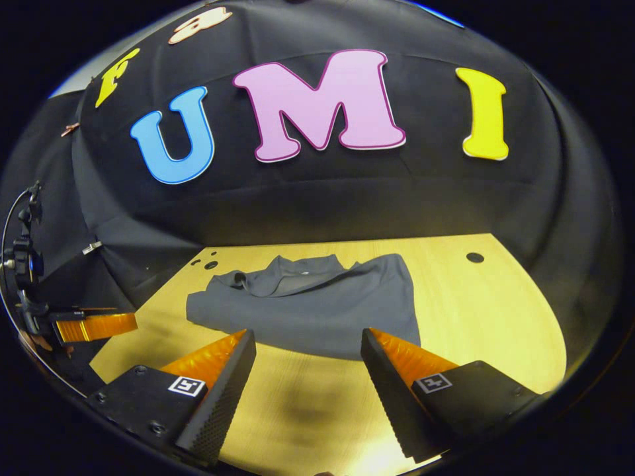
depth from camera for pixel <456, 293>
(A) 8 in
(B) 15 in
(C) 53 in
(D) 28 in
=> B
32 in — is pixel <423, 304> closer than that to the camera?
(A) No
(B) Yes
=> B
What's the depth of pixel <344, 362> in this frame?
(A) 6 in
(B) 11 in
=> B
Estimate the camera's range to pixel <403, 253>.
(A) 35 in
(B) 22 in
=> B
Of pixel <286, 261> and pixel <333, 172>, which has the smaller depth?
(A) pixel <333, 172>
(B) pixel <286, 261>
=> A
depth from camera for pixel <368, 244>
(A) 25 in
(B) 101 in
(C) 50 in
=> A
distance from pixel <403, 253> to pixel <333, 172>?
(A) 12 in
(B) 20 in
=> A
